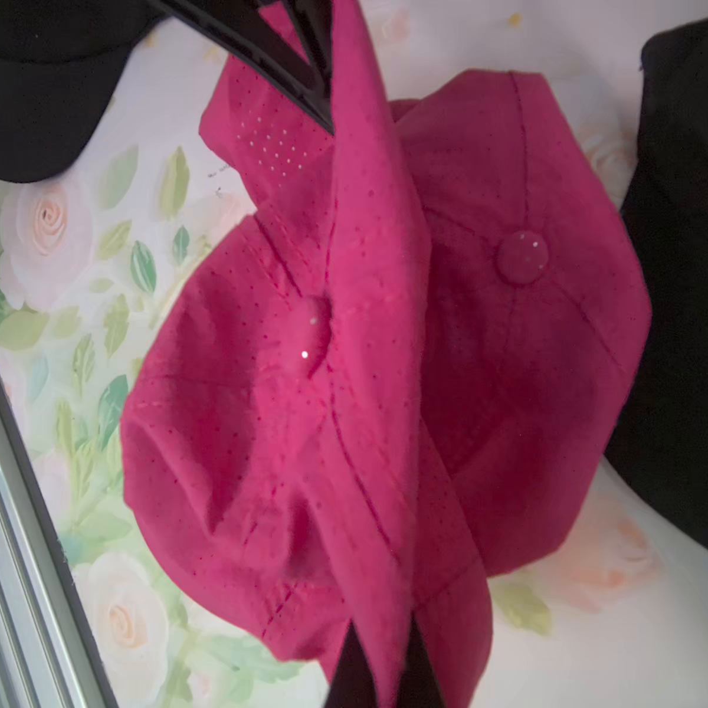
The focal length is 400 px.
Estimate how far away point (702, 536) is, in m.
0.14
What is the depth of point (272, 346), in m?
0.12
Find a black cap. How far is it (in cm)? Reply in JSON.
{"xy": [46, 57], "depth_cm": 27.8}
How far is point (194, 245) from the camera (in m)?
0.25
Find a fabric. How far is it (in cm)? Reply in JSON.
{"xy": [400, 293], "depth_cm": 8.2}
